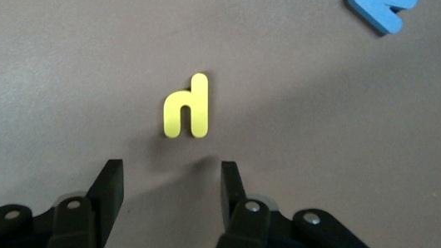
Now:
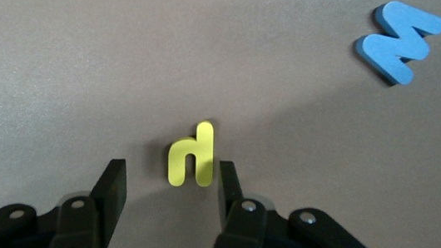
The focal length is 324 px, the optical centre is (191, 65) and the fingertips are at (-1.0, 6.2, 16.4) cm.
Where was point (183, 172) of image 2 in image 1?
[178, 123]
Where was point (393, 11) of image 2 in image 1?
out of view
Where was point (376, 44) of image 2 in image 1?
out of view
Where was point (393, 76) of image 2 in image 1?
[383, 26]
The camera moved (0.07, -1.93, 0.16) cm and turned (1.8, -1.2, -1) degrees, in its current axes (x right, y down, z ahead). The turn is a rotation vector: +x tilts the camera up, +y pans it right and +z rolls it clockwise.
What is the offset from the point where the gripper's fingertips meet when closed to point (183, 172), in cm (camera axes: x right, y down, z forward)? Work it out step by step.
In image 1: (178, 123)
Lens distortion: small
Without the rotation = (178, 123) rotated by (-1.8, 1.2, 1) degrees = (184, 133)
Disparity in y = 133 - 172 = -39 px
Pixels from centre = 133 - 65 = 68 px
Depth = (focal length * move down - pixels from centre * move ahead) / disparity = (324 * (-1.93) - 68 * 0.16) / (-39) = (-625.32 - 10.88) / (-39) = -636.2 / (-39) = 16.3 cm
Right of the camera = (x - centre x) * depth / focal length = (183 - 191) * 16.3 / 324 = -0.4 cm
Down from the camera = (y - centre y) * depth / focal length = (172 - 65) * 16.3 / 324 = 5.4 cm
From the fingertips = (right, down, depth) - fingertips = (-0.4, 5.4, 16.3) - (-1.0, 6.2, 16.4) = (0.6, -0.8, -0.1) cm
Would closing now pinch that exact spot? yes
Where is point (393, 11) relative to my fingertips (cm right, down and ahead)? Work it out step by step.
In image 1: out of view, so can't triangulate
Depth by eye ~ 16.2 cm
Right of the camera = (x - centre x) * depth / focal length = (393 - 191) * 16.2 / 324 = 10.1 cm
Down from the camera = (y - centre y) * depth / focal length = (11 - 65) * 16.2 / 324 = -2.7 cm
From the fingertips = (right, down, depth) - fingertips = (10.1, -2.7, 16.2) - (-1.0, 6.2, 16.4) = (11.1, -8.9, -0.2) cm
Would closing now pinch that exact spot? no
